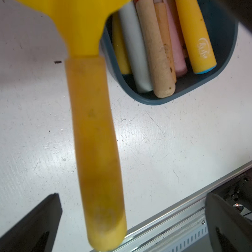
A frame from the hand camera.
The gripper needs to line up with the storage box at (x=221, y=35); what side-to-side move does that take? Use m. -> I'd say 0.114 m to the right.
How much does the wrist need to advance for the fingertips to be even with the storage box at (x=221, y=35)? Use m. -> Roughly 0.157 m.
